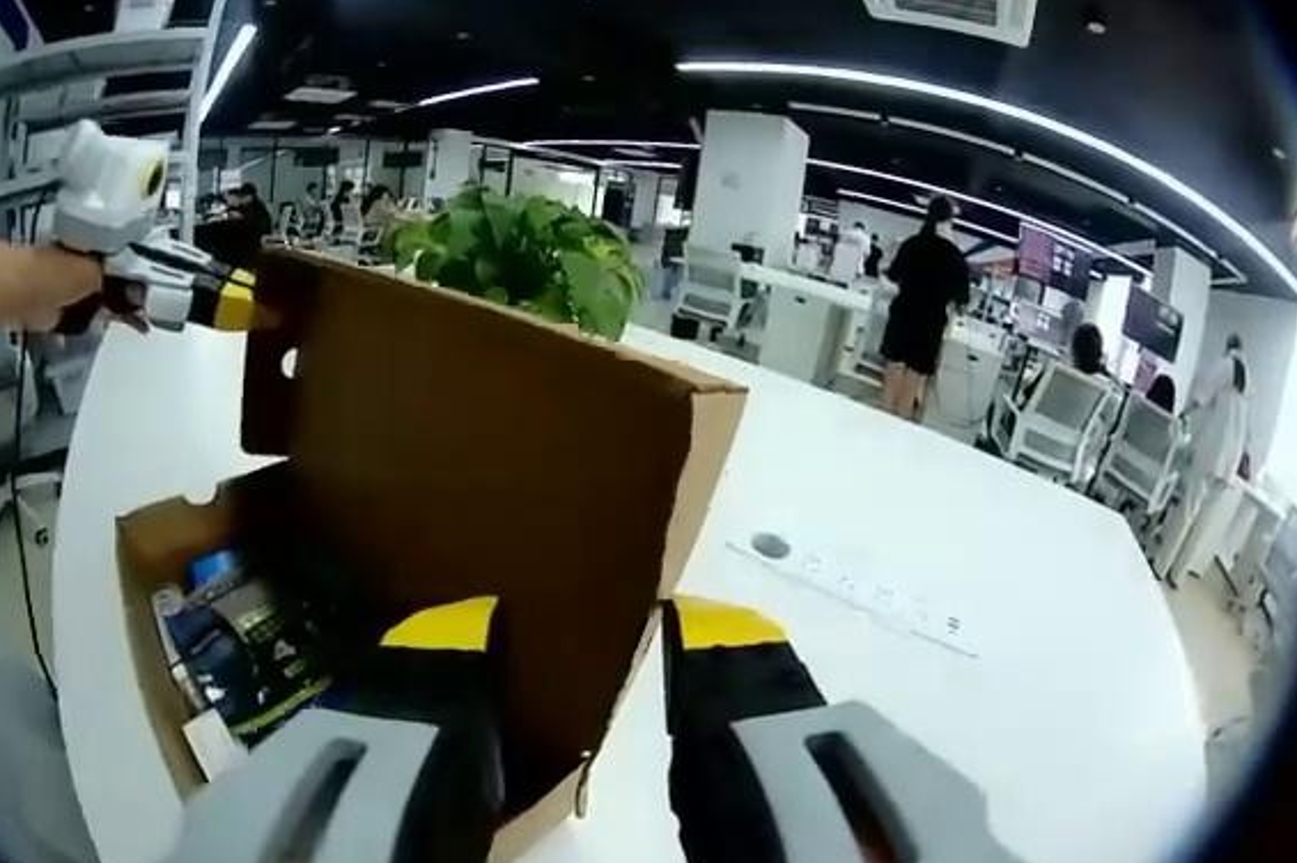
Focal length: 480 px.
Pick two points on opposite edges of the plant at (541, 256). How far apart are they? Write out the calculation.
Actual size ~ 34.7 cm
Edges: (413, 215), (641, 289)
Size in pixels = sqrt((641 - 413)**2 + (289 - 215)**2) = 240 px
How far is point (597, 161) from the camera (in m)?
5.43
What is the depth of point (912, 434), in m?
0.73
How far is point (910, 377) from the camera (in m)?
2.21
